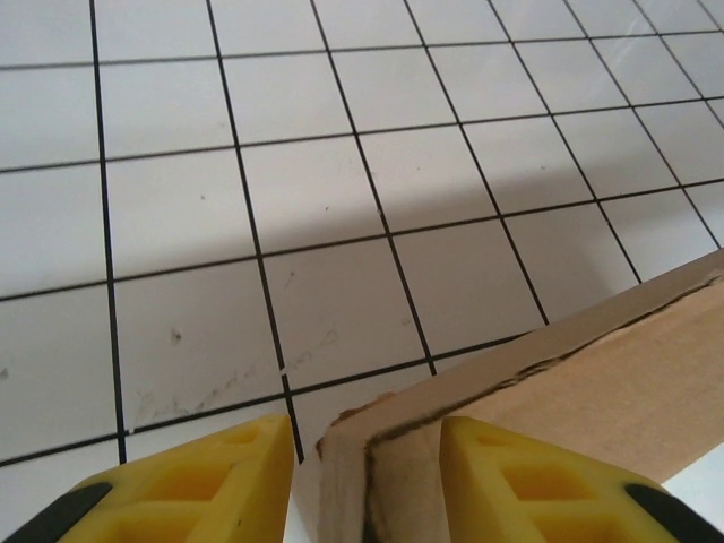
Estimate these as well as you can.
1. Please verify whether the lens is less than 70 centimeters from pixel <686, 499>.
Yes.
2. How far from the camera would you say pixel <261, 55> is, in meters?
It's 0.403 meters away.
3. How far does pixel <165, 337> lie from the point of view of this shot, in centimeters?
It's 28.9 centimeters away.
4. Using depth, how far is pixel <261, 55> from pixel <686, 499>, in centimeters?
My estimate is 47.8 centimeters.
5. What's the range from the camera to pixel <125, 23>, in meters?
It's 0.392 meters away.
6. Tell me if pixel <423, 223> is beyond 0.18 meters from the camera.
Yes.
